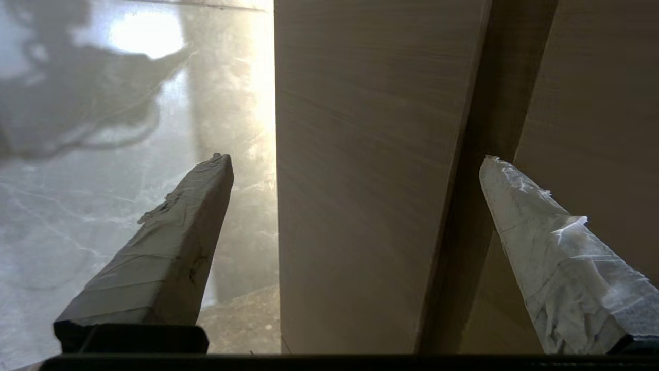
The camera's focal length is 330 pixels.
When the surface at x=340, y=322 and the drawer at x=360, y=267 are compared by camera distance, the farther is the surface at x=340, y=322.
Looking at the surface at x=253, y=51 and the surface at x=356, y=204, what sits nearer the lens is the surface at x=356, y=204.
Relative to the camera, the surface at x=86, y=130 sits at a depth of 44.8 cm.
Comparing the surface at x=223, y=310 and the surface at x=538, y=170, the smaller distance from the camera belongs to the surface at x=538, y=170.
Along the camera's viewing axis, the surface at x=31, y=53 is 39.5 cm out.
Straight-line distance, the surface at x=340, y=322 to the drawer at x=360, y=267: 8.9 cm.
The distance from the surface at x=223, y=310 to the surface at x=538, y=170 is 66.2 cm.
